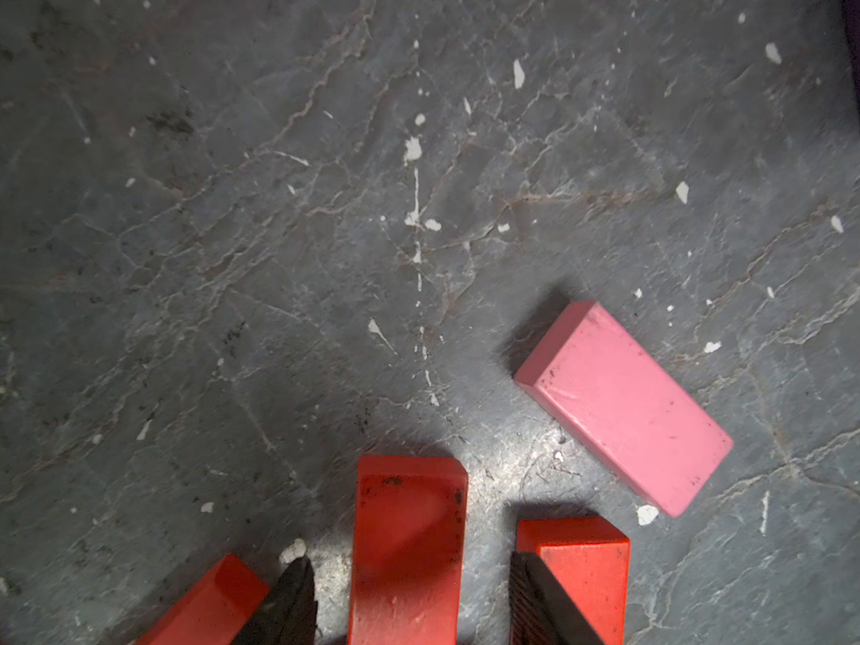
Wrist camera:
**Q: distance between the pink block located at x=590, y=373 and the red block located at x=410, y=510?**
2.3 inches

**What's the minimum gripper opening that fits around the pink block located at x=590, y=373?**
1.1 inches

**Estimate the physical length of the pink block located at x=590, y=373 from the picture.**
2.3 inches

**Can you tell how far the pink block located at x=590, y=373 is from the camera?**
4.3 inches

